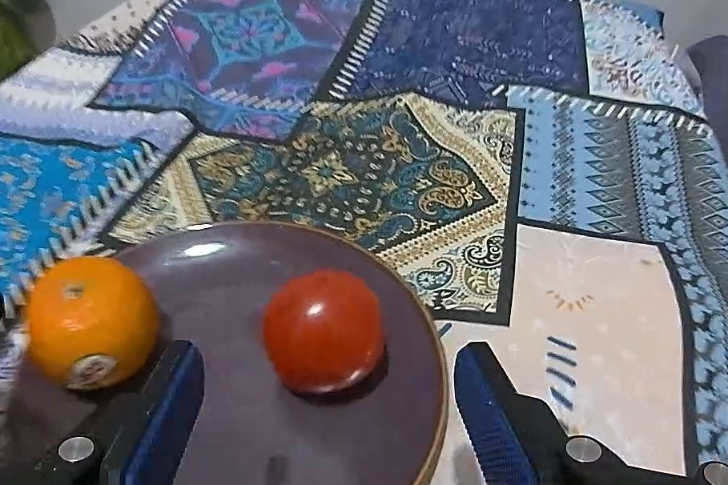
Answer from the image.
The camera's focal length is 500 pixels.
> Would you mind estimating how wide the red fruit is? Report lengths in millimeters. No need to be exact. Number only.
44
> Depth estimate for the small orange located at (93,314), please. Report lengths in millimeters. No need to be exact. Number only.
184
